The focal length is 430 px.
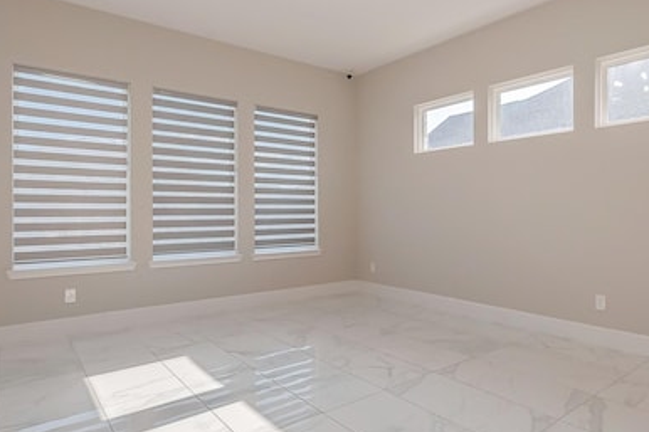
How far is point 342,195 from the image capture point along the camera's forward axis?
6104 millimetres

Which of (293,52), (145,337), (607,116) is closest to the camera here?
(607,116)

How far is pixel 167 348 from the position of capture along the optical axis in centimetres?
386

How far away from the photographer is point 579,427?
212cm

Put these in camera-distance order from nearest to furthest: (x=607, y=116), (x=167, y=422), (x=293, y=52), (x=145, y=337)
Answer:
(x=167, y=422) → (x=607, y=116) → (x=145, y=337) → (x=293, y=52)

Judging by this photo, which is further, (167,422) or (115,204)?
(115,204)

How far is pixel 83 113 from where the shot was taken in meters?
4.53

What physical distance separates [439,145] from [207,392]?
355 centimetres

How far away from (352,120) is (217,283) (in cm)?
285

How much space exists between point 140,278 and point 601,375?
4245mm

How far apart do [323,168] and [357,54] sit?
155cm

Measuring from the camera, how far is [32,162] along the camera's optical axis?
4.32 metres

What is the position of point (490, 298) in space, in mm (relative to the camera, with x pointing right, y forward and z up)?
(1745, 4266, -856)

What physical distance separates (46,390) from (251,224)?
2.65 metres

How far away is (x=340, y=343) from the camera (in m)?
3.80

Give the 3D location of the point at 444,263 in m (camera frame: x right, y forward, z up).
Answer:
(1.42, 4.81, -0.54)

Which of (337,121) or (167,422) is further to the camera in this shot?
(337,121)

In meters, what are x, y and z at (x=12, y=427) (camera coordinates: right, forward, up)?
(-1.61, 2.62, -1.12)

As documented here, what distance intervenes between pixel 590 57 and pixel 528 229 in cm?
162

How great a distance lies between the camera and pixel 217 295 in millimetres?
5145

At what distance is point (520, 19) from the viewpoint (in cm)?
393

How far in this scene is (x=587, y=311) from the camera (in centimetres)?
342

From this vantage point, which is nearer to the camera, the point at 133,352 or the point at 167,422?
the point at 167,422
